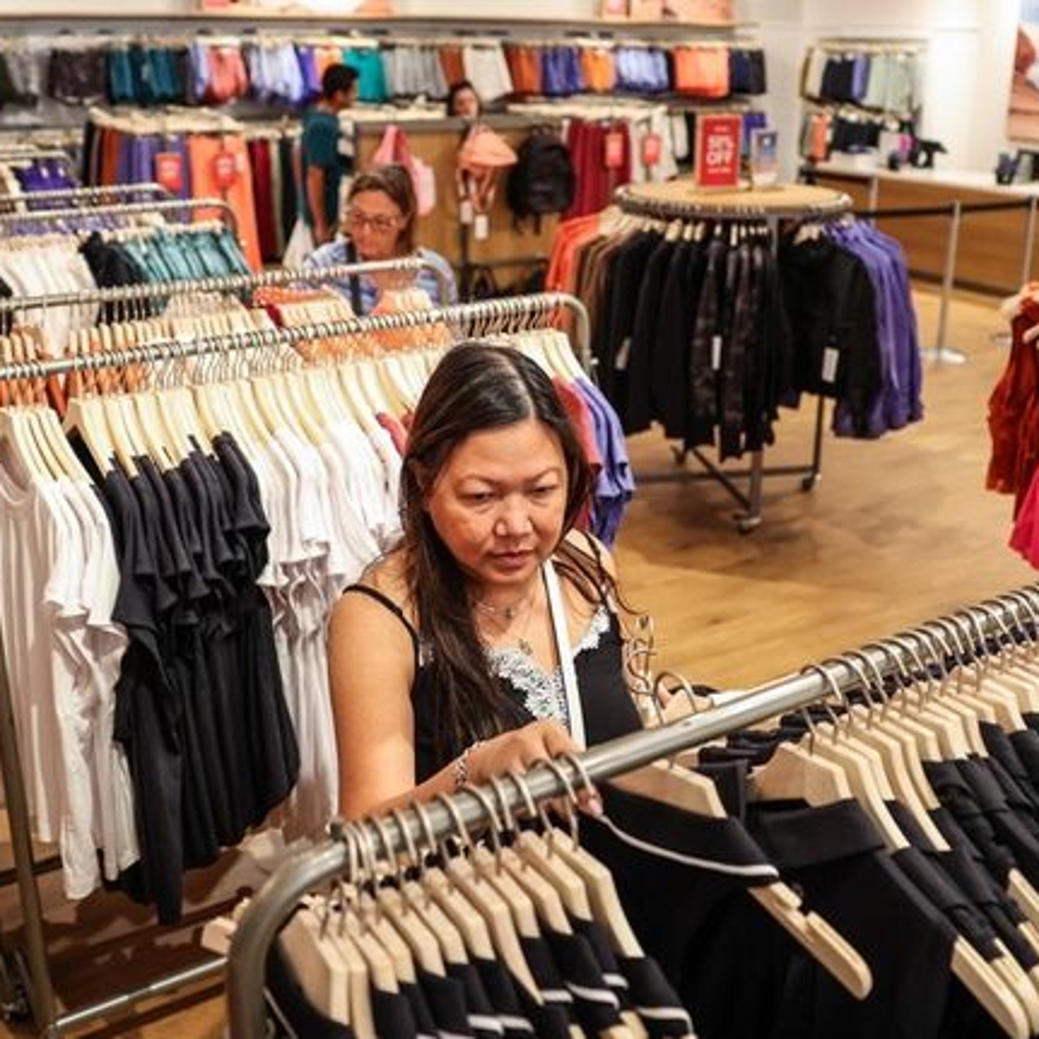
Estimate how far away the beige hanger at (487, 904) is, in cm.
119.0
